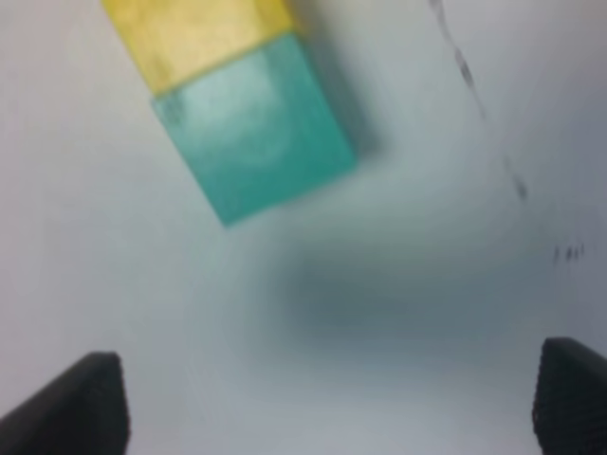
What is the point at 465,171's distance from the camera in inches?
7.12

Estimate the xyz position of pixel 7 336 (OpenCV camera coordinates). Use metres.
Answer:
(-0.106, 0.038, 0.207)

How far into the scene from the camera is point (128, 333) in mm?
203

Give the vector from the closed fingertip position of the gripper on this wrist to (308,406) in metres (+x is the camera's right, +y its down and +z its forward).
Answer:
(-0.001, 0.033, 0.086)

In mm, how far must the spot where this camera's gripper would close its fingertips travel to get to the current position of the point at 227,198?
52

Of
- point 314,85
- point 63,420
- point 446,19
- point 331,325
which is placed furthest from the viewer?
point 331,325

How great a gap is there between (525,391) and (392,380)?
0.045 meters

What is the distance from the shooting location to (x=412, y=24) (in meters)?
0.171

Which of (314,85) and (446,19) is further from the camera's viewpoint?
(446,19)

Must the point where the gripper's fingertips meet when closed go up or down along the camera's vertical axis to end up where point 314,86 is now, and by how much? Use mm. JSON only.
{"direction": "up", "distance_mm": 64}

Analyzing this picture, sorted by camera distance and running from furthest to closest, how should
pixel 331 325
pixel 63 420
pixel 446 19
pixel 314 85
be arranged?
pixel 331 325, pixel 446 19, pixel 314 85, pixel 63 420

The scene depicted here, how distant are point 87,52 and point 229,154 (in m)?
0.068

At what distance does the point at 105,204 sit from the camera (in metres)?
0.192

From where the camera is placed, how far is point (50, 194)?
0.192m

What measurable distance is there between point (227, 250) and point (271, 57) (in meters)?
0.075

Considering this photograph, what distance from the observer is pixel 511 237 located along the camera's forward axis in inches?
7.30

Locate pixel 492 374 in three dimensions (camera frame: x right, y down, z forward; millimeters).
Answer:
(64, 50, 198)

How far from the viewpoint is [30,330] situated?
20.6 cm

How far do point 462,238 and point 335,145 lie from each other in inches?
2.54

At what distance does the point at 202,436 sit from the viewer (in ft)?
0.697

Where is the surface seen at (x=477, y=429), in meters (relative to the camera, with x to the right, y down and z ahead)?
(0.060, 0.071, 0.204)

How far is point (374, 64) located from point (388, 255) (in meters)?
0.060

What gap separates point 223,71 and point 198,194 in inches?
2.25

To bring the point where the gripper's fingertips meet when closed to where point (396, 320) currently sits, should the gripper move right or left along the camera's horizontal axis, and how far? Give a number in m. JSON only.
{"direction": "right", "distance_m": 0.028}

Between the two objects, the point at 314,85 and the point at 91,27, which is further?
the point at 91,27

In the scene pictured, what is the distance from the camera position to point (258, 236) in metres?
0.191

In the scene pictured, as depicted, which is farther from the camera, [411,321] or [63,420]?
[411,321]
